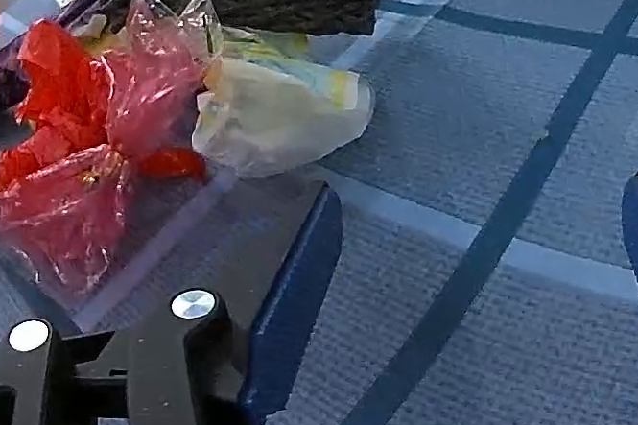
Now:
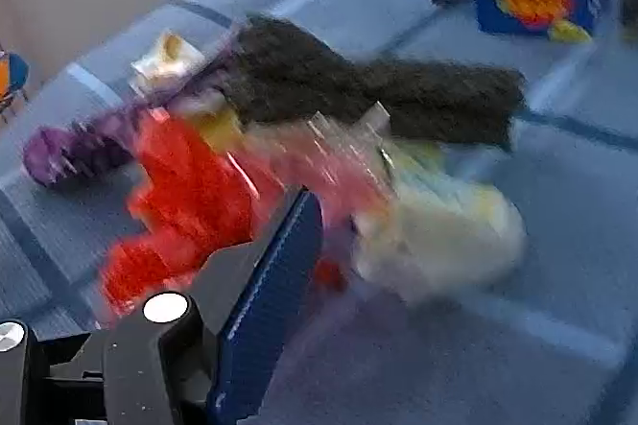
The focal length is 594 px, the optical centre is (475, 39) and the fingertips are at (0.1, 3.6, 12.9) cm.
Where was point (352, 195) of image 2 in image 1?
[188, 71]
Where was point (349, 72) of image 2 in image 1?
out of view
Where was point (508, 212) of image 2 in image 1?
[361, 91]
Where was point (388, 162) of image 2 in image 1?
[213, 35]
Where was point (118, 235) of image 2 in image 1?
[9, 145]
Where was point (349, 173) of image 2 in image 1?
[179, 46]
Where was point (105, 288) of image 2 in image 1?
out of view
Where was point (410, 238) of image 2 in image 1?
[242, 112]
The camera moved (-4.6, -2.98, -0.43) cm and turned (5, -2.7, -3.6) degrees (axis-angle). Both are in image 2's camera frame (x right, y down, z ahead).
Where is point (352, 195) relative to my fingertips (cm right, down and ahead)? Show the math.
Match in image 1: (188, 71)
Lens distortion: too large to triangulate
Estimated depth ~ 17.6 cm
Right of the camera ~ -3.8 cm
Down from the camera ~ 4.8 cm
From the fingertips = (right, down, depth) - fingertips = (-3.8, 4.8, 17.6) - (0.1, 3.6, 12.9) = (-3.9, 1.2, 4.7) cm
If I closed now, would that point be between the fingertips? no
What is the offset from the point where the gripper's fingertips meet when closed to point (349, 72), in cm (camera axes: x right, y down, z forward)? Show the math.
Match in image 1: out of view, so can't triangulate
Estimated depth ~ 23.6 cm
Right of the camera = (x - centre x) * depth / focal length = (349 - 475) * 23.6 / 594 = -5.0 cm
Down from the camera = (y - centre y) * depth / focal length = (72 - 39) * 23.6 / 594 = 1.3 cm
From the fingertips = (right, down, depth) - fingertips = (-5.0, 1.3, 23.6) - (0.1, 3.6, 12.9) = (-5.1, -2.3, 10.7) cm
If I closed now, would that point be between the fingertips? no
